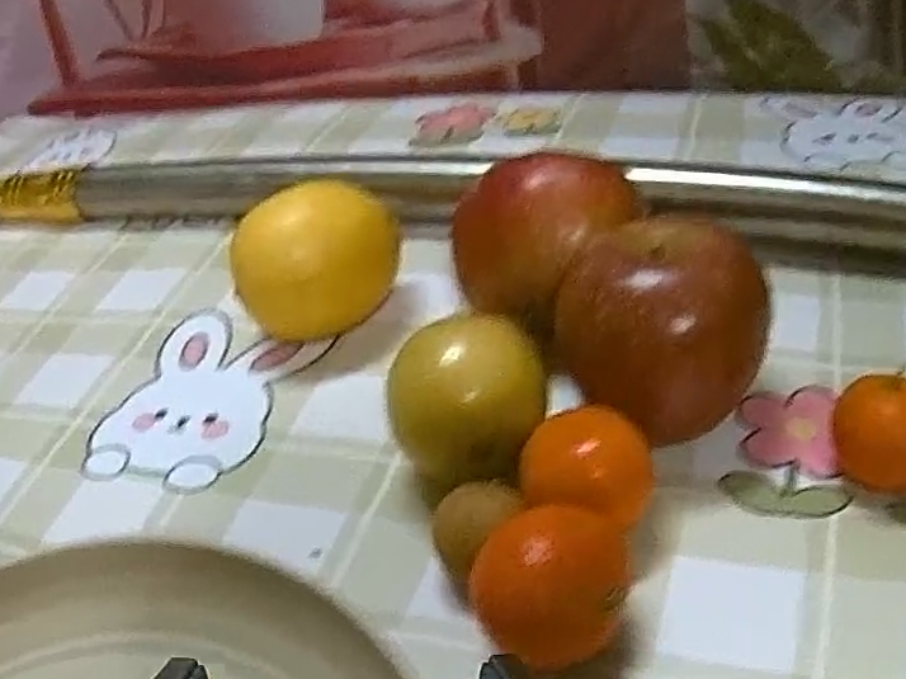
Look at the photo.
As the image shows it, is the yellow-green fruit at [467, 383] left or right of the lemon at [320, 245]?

right

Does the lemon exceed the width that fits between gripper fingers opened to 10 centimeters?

nope

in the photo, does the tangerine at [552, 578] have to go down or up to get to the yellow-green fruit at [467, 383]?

up

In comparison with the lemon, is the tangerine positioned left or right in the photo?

right

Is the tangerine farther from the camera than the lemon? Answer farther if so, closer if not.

closer

